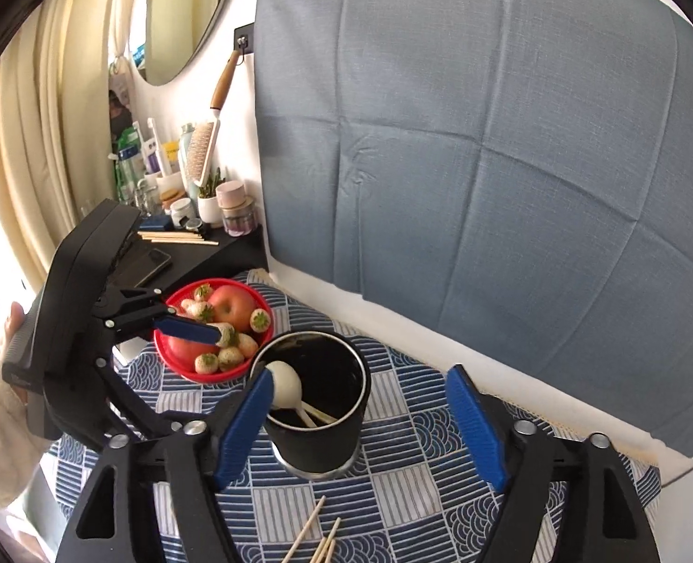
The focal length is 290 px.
pixel (241, 329) z distance from camera: 375 mm
estimated depth of pixel (185, 335): 212 mm
distance pixel (157, 448) to pixel (351, 259): 432 mm
pixel (267, 331) camera depth: 384 mm
spatial distance pixel (241, 329) to pixel (185, 335): 164 mm
pixel (517, 267) range from camera: 316 mm
pixel (557, 497) distance to camera: 232 mm
measured depth of pixel (157, 448): 68 mm
